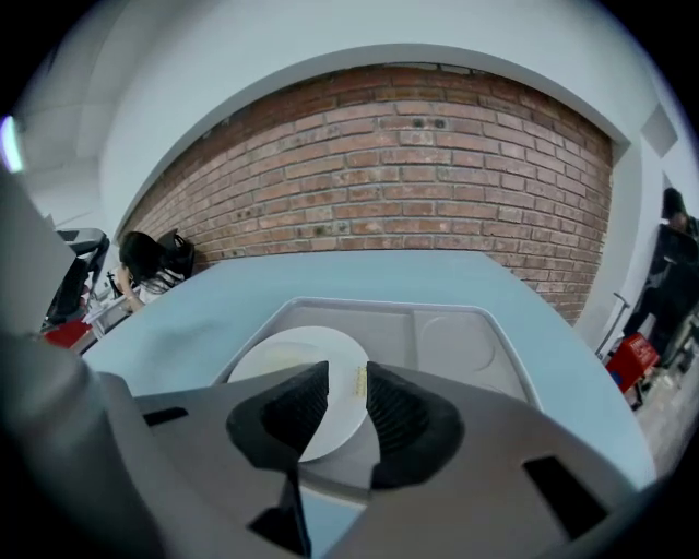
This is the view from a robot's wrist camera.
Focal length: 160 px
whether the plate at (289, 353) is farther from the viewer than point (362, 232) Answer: no
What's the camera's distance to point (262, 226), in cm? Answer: The depth is 68 cm.
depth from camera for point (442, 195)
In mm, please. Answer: 490 mm.
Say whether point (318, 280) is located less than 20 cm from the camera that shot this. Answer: no
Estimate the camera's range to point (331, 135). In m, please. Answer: It's about 0.47 m away.
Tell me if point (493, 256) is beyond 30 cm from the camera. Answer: yes
